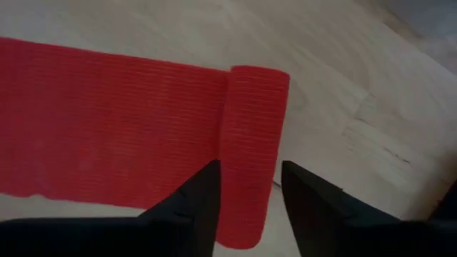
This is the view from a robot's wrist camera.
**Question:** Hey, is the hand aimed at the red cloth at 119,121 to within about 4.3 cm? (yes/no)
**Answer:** no

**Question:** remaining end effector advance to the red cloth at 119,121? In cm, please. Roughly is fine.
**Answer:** 5

